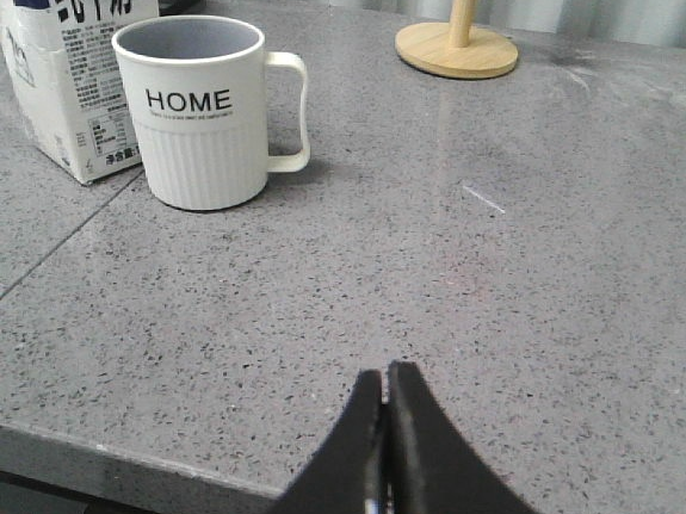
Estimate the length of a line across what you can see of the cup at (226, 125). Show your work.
Physical size ~ 11.4 cm
Edges: (199, 16), (245, 199)
Size in pixels = sqrt((245 - 199)**2 + (199 - 16)**2) = 189 px
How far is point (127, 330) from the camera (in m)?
0.28
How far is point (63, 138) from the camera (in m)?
0.36
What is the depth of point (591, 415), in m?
0.26
